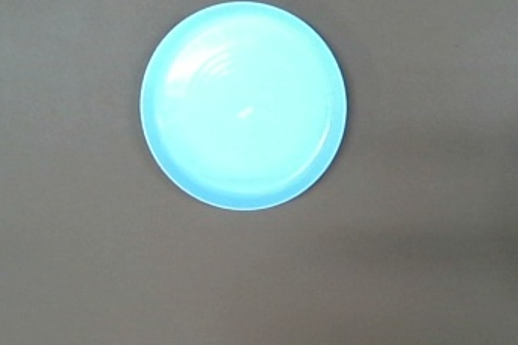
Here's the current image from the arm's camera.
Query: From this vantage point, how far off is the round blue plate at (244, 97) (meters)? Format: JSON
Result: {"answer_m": 0.537}
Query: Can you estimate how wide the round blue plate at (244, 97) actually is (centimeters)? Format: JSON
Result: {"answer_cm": 18.6}
